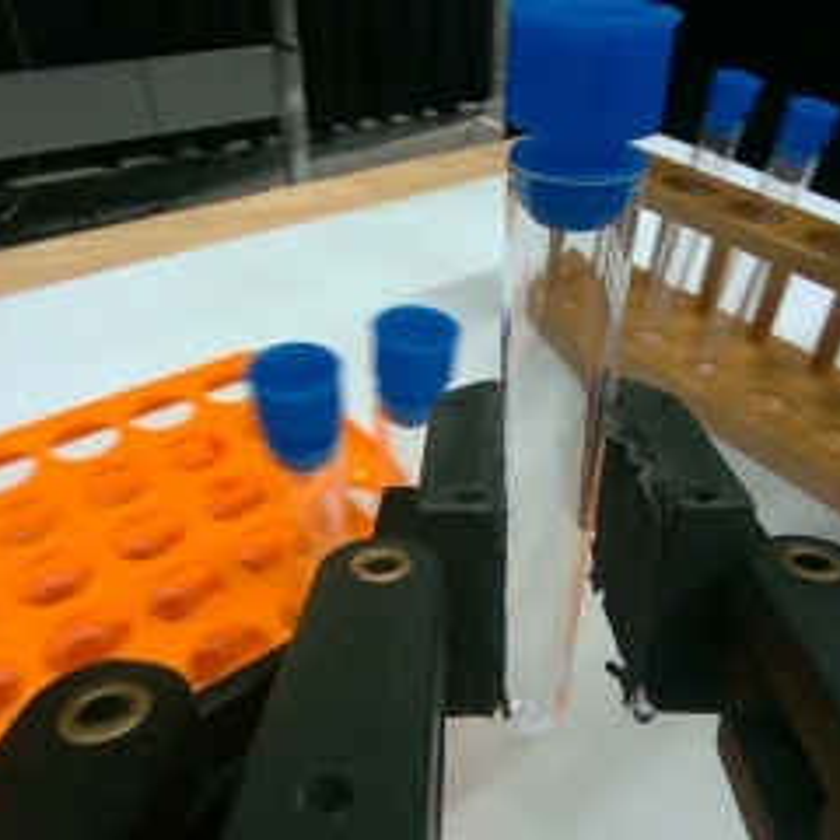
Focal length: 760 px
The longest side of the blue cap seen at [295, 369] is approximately 2.2cm.
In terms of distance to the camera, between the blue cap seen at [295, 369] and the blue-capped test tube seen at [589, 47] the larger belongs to the blue cap.
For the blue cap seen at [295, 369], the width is 1.3cm.
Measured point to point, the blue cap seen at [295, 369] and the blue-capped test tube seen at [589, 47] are 8.7cm apart.
